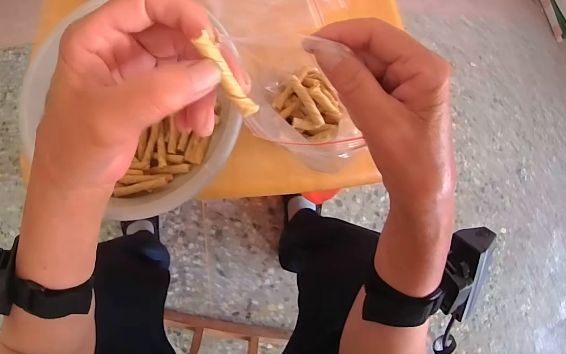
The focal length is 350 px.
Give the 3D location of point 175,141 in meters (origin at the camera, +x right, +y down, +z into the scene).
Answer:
(-0.092, -0.030, 0.288)

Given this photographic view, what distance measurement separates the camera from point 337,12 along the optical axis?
32.5cm

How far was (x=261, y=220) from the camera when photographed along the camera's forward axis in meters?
0.723

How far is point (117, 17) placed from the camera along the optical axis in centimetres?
12.2

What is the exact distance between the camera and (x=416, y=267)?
0.197 meters

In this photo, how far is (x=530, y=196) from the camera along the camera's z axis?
0.810 m

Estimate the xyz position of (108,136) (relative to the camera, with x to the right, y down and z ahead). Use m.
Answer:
(-0.068, -0.015, 0.124)

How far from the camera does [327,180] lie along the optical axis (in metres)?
0.324

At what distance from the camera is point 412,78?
0.157m

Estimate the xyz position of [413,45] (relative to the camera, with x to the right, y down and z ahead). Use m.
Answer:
(0.065, -0.060, 0.152)

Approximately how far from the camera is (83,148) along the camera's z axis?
0.411ft

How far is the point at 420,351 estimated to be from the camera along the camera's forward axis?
243 millimetres

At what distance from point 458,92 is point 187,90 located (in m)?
0.846

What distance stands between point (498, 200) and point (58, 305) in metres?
0.942
